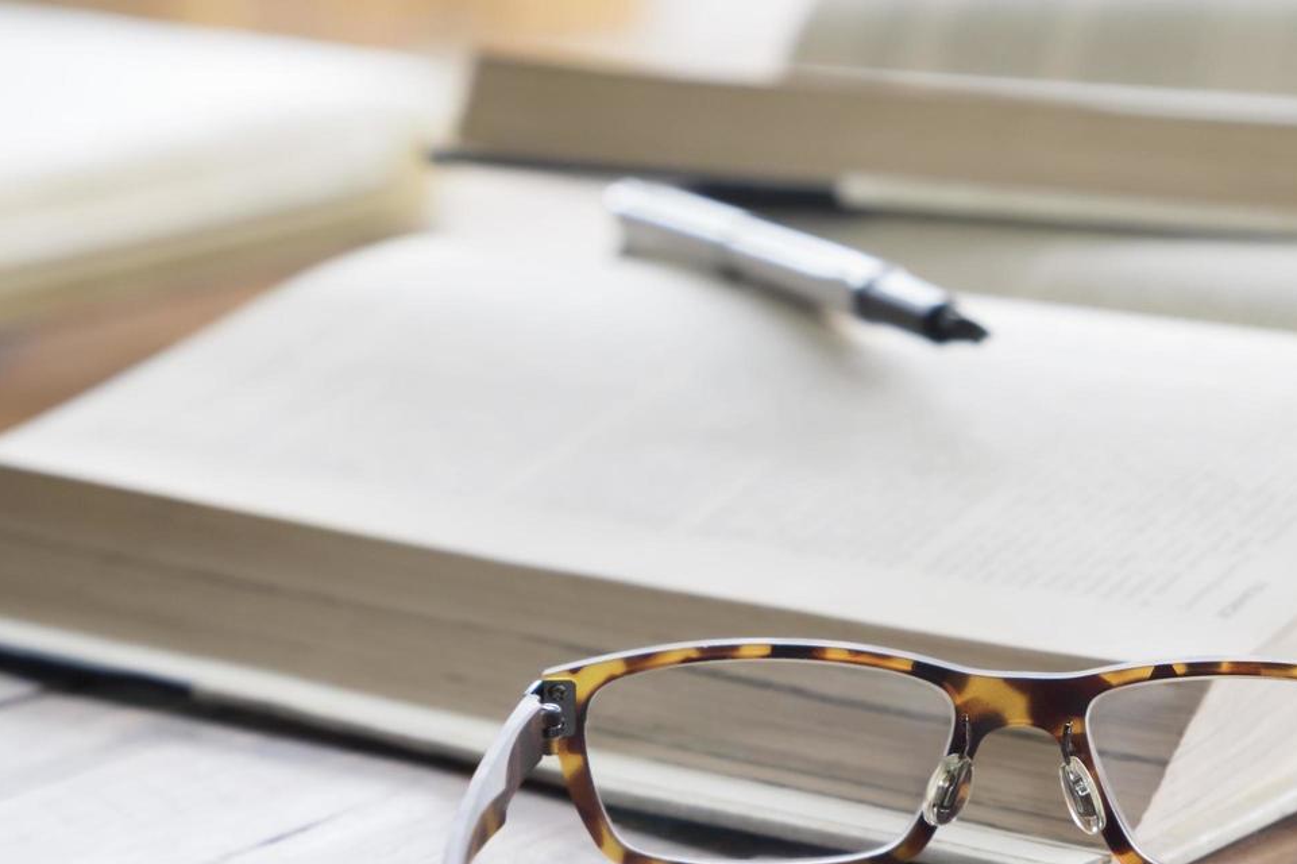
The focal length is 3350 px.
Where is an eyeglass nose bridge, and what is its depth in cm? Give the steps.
Location: (968, 747)
Endpoints: (938, 762), (1095, 778)
Size in pixels = √((1095 − 938)² + (778 − 762)²) = 158 px
True size ≈ 2.3 cm
Distance = focal length × true size / size in pixels = 3350 × 2.3 / 158 = 48.8 cm
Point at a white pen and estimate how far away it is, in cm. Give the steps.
Location: (782, 258)
Endpoints: (608, 199), (984, 330)
Size in pixels = √((984 − 608)² + (330 − 199)²) = 398 px
True size ≈ 8.1 cm
Distance = focal length × true size / size in pixels = 3350 × 8.1 / 398 = 68.2 cm
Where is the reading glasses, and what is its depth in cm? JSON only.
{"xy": [911, 766], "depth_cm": 51.8}
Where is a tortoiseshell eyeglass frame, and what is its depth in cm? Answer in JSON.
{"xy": [967, 735], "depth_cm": 50.0}
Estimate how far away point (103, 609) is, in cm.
60.6
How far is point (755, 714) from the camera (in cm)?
53.4
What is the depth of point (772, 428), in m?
0.608
